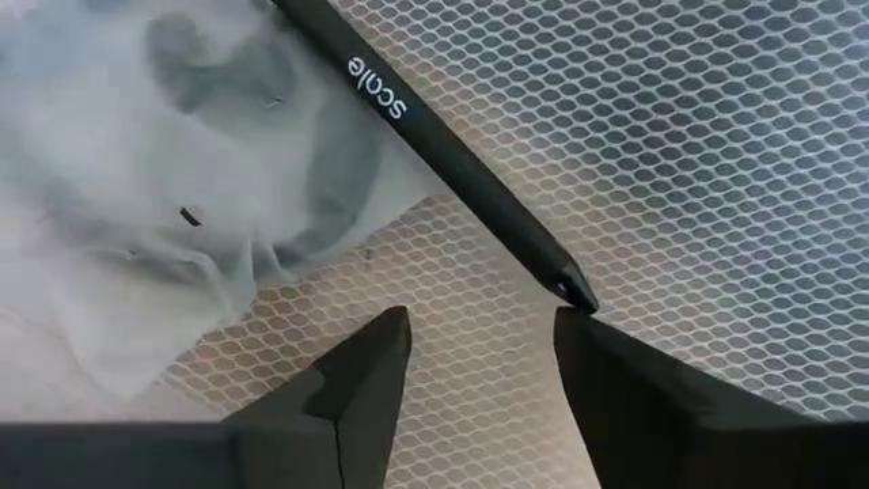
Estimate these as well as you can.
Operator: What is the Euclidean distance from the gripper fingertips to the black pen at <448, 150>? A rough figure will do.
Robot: 4 centimeters
